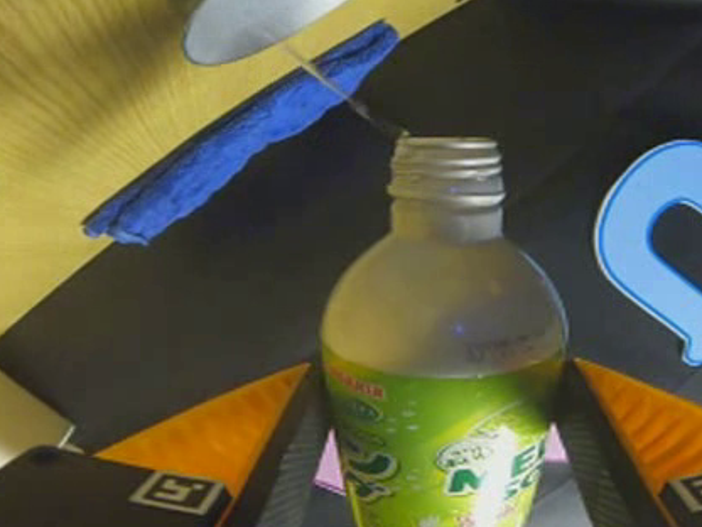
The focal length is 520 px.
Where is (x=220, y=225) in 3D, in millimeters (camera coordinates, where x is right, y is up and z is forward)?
(-131, 39, 497)

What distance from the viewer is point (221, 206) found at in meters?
0.500

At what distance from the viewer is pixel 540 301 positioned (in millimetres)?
120

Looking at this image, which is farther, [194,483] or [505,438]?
[505,438]

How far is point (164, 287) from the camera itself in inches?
19.12

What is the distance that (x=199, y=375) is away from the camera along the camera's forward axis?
47.6cm

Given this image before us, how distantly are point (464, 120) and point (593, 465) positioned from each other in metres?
0.476

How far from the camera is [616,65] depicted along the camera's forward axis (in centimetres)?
51.3

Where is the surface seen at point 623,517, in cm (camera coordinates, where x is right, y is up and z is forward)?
(4.8, -5.8, 7.4)

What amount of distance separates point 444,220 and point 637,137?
0.513 m

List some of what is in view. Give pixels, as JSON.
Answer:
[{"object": "water bottle", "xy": [444, 347]}]

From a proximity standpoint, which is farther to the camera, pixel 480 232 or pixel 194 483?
pixel 480 232

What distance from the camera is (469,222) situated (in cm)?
11.6

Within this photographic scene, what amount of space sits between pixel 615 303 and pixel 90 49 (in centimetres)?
52.3

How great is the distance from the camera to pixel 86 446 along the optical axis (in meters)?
0.453

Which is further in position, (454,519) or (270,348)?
(270,348)

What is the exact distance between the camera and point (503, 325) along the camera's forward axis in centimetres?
11.3

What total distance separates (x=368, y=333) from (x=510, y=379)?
0.114ft
